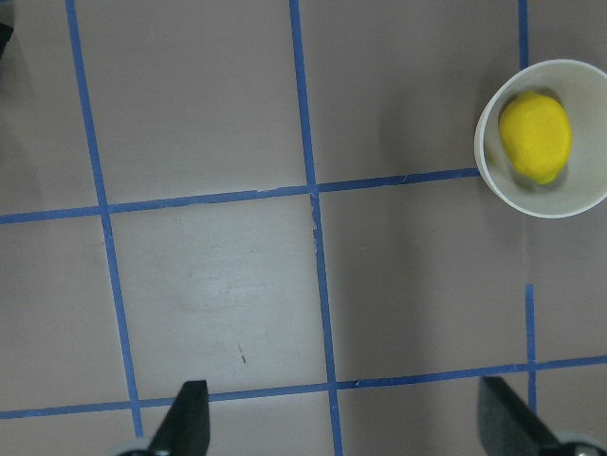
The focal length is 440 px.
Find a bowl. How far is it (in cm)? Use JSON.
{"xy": [576, 83], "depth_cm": 43.7}
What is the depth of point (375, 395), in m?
0.530
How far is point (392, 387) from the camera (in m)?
0.529
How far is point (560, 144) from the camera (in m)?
0.432
